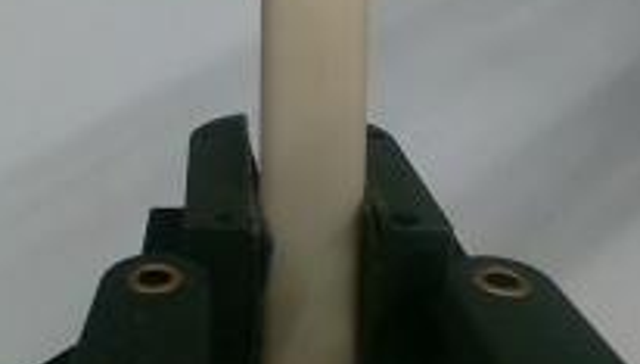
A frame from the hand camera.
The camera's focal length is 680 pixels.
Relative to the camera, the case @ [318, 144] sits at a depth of 8 centimeters.
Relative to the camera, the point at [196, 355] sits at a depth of 6 centimeters.
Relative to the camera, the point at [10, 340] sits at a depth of 21 centimeters.
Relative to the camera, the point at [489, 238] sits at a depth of 23 centimeters.
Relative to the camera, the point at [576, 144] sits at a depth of 25 centimeters.
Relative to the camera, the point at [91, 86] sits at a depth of 28 centimeters.
